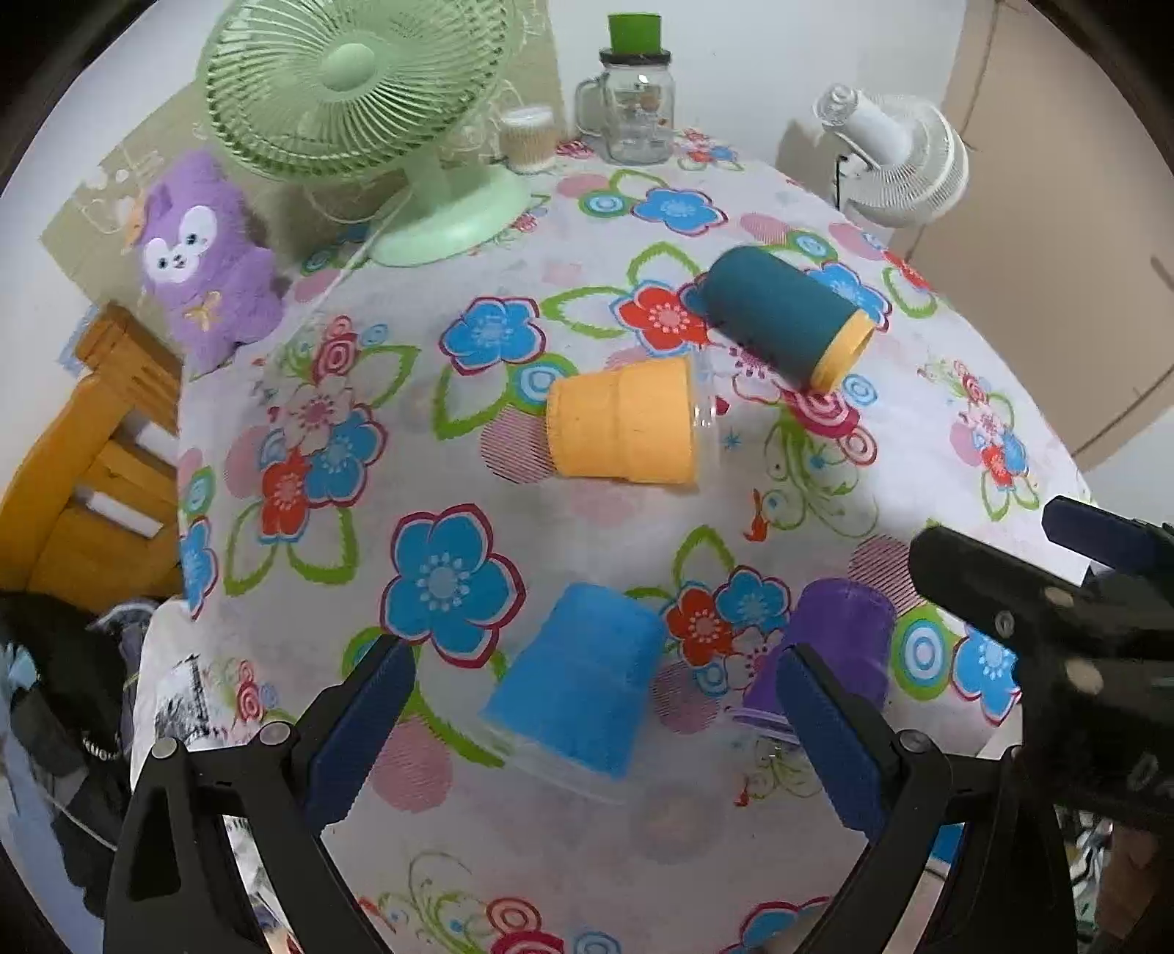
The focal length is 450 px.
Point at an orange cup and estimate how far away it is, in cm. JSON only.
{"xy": [624, 430], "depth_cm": 20.3}
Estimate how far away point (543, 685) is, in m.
0.163
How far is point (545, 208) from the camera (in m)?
0.362
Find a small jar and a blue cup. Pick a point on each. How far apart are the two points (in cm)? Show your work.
Small jar: at (525, 136), depth ≈ 35.1 cm
Blue cup: at (580, 694), depth ≈ 15.9 cm
Offset in the image plane ≈ 47.0 cm
Depth offset = 35.1 − 15.9 = 19.2 cm
Straight-line distance = √(offset in the image plane² + depth offset²) = √(47.0² + 19.2²) = 50.8 cm
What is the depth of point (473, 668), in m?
0.223
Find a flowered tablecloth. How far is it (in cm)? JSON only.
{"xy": [456, 470], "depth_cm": 26.5}
